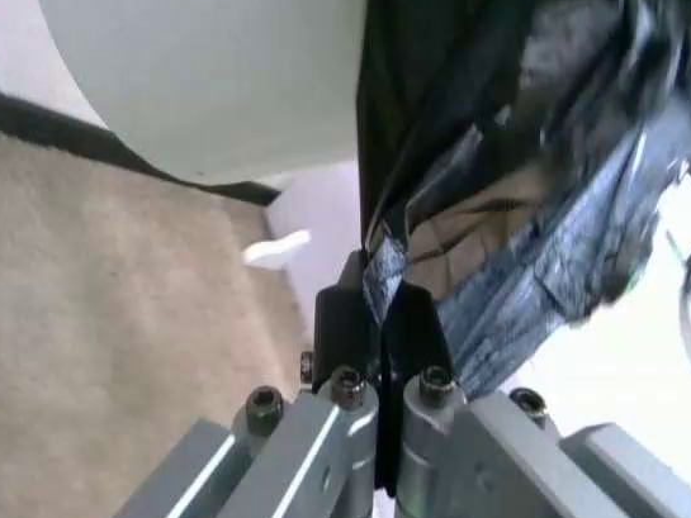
camera depth of pixel (37, 79): 50.1 cm
camera-to-pixel (32, 10) distance: 44.0 cm
pixel (17, 329) depth (from camera): 44.4 cm
